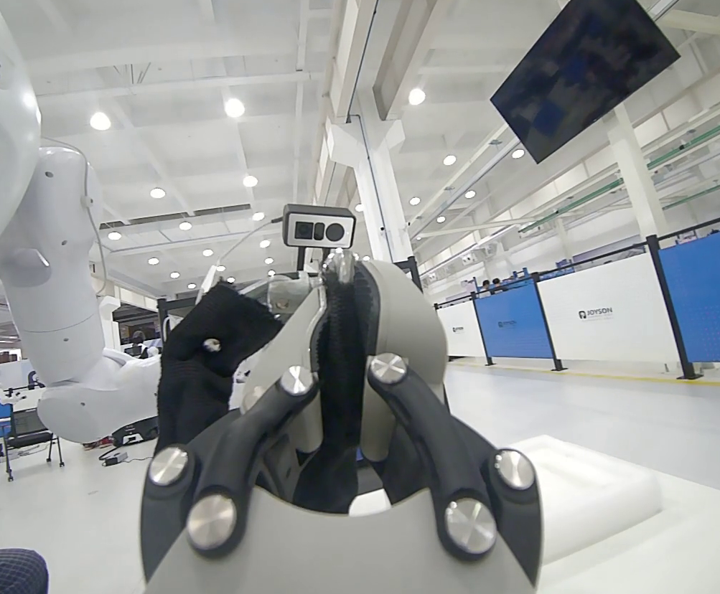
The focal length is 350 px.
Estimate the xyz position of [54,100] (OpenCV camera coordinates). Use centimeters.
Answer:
(-285.6, -183.2, 292.7)

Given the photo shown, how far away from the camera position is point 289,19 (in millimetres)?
2803

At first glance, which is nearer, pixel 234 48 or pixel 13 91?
pixel 13 91

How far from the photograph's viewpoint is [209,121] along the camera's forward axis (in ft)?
12.120

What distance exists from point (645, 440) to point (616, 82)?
2.492 m

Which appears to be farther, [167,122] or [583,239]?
[583,239]

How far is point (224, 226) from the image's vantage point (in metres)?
5.798

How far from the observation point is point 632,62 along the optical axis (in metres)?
2.299

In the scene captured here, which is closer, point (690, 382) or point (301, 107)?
point (690, 382)

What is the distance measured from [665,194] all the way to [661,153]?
0.526 meters

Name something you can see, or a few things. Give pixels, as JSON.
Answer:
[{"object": "lock", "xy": [339, 265]}]

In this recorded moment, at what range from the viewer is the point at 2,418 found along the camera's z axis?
334.4 cm

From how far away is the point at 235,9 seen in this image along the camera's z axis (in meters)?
2.603

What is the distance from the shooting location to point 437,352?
0.104 m

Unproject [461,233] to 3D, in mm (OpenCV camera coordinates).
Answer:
(1538, -974, 5411)

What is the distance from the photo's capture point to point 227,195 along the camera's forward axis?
16.840 ft

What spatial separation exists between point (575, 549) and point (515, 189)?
5665mm

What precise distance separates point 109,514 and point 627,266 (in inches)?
179.84
